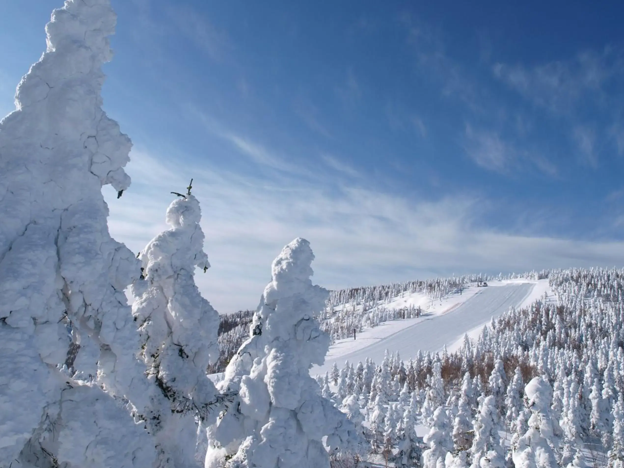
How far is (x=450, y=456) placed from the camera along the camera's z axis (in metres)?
34.0

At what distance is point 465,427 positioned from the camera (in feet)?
173

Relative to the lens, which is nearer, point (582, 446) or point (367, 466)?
point (367, 466)

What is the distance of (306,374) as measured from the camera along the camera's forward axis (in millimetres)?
13542

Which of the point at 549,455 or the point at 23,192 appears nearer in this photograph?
the point at 23,192

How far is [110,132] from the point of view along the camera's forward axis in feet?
32.1

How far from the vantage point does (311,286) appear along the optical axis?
1418cm

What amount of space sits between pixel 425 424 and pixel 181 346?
72069 mm

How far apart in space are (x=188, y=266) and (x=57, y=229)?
4.82 meters

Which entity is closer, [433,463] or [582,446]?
[433,463]

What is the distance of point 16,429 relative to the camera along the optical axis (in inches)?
269

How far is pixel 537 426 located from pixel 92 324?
25.9m

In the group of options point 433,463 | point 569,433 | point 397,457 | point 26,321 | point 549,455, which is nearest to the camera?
point 26,321

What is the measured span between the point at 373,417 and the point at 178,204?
5934 centimetres

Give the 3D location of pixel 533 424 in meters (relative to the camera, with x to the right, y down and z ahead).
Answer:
(13.38, 11.51, 24.88)

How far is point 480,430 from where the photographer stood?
4125cm

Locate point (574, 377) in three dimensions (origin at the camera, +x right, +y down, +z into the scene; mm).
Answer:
(46710, 25536, 72973)

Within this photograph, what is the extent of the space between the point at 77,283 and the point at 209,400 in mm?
5771

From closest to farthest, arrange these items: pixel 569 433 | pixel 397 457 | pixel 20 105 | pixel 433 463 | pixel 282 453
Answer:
1. pixel 20 105
2. pixel 282 453
3. pixel 397 457
4. pixel 433 463
5. pixel 569 433

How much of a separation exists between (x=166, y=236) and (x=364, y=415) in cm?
7028

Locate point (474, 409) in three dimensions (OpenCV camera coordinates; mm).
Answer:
(30069, 32368, 76406)

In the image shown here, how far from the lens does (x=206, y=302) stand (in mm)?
13185

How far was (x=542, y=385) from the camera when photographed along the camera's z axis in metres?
24.7
